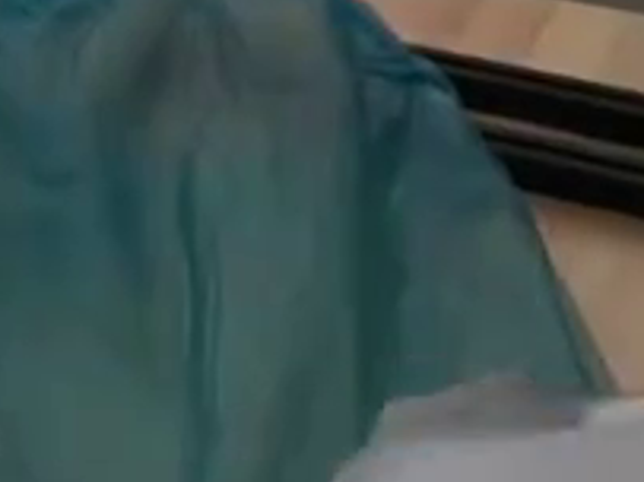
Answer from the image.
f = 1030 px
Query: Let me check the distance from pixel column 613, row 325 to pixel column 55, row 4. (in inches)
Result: Roughly 10.5 in.
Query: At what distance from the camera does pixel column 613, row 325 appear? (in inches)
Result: I'd say 17.3 in.
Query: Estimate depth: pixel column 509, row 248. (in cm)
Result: The depth is 44.2 cm.
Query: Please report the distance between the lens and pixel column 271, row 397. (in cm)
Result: Depth: 37.3 cm.
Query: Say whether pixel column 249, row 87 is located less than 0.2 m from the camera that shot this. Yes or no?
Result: No.
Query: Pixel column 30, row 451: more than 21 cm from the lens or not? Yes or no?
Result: Yes.
